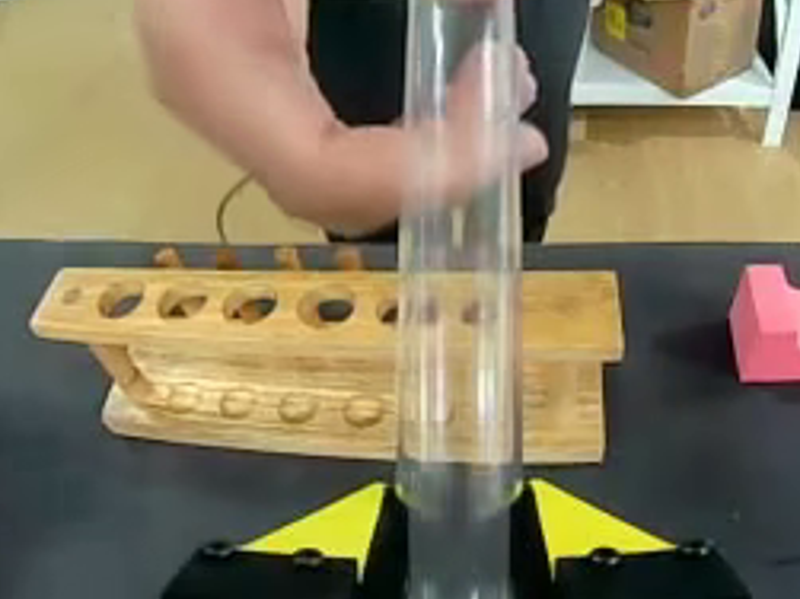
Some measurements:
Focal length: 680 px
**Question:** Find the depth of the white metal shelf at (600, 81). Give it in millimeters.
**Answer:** The camera is 1544 millimeters from the white metal shelf at (600, 81).

